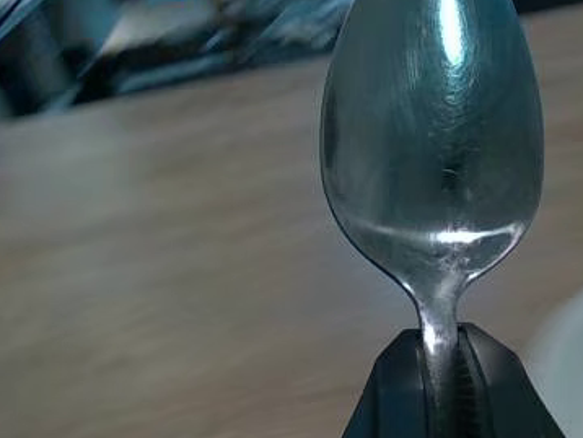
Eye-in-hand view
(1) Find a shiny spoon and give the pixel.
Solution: (432, 109)
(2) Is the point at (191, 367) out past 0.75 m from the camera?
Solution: No
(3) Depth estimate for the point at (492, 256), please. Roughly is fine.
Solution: Estimated at 0.12 m.
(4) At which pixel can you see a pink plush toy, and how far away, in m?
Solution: I don't see a pink plush toy.
